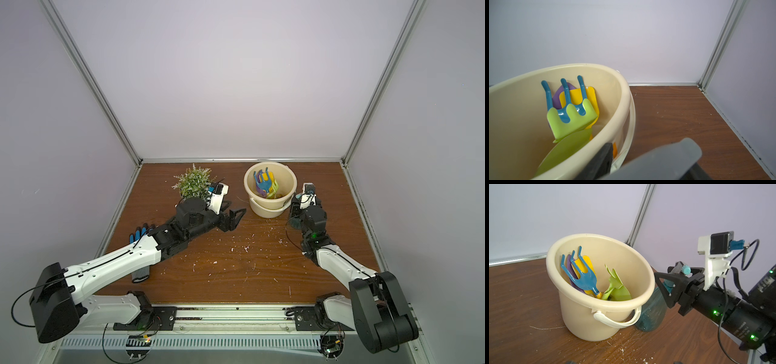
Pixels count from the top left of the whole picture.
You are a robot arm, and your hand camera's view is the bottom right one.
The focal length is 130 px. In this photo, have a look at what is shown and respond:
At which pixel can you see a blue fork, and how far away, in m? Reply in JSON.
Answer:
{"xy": [584, 280], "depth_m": 0.299}

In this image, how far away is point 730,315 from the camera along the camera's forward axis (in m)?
0.227

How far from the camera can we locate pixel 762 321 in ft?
0.686

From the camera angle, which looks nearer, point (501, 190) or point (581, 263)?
point (581, 263)

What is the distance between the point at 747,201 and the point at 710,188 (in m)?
0.133

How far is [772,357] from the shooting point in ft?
0.665

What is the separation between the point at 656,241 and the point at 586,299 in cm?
62.9

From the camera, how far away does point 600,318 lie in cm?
21.6

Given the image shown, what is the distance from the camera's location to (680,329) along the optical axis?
470 millimetres

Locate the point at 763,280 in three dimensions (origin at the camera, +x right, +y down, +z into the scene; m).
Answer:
(0.186, 0.010, 0.205)

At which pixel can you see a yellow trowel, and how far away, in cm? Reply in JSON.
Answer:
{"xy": [582, 267], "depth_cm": 31.0}

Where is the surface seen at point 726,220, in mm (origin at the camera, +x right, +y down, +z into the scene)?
(342, -179, 536)

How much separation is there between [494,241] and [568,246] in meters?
0.294

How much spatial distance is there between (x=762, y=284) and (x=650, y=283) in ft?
0.557

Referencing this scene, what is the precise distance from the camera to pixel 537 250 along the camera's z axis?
482 mm

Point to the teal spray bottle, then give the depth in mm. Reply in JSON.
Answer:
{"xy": [651, 315], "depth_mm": 363}

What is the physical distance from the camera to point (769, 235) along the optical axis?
46.7cm

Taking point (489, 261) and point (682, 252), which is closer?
point (489, 261)

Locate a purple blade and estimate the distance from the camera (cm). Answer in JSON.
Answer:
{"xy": [569, 261], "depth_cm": 27.6}

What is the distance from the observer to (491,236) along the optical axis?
0.371 meters

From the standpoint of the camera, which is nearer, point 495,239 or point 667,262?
point 495,239
